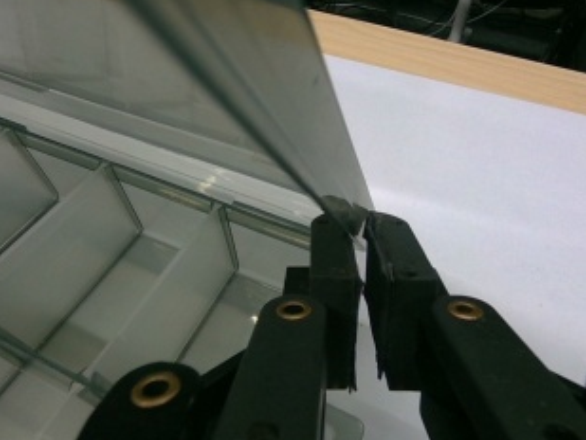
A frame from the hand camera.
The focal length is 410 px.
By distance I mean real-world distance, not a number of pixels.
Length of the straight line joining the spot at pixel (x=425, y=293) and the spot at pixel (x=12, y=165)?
175 mm
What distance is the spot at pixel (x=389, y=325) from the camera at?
That's 74 mm.
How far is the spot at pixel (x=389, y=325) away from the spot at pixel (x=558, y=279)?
I'd say 127 mm.
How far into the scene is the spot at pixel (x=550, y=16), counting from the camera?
Approximately 1573 mm.
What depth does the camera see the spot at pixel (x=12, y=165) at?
I'd estimate 175 mm.
